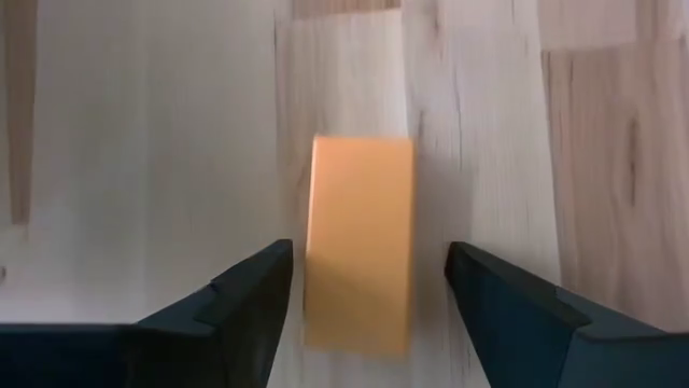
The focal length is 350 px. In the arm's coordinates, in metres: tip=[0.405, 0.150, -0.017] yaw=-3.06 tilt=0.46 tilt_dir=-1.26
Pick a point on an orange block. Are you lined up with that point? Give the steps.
Orange block: pixel (360, 243)
Spot straight below the gripper: (379, 258)
Gap right in the picture ~ -0.005 m
Gap up in the picture ~ 0.005 m
Picture right, in the arm's axes = (cos(yaw), sin(yaw)) = (cos(-3.06), sin(-3.06)) = (-0.997, -0.082)
Picture up, in the arm's axes = (-sin(yaw), cos(yaw)) = (0.082, -0.997)
Move = gap right * picture right + gap up * picture up = -0.005 * (-0.997, -0.082) + 0.005 * (0.082, -0.997) = (0.005, -0.005) m
Target = tip + move = (0.405, 0.150) + (0.005, -0.005) = (0.410, 0.145) m
Distance to move = sqrt(0.005**2 + (-0.005)**2) = 0.007 m
Lined up (within 0.02 m)? 0.007 < 0.02, so yes
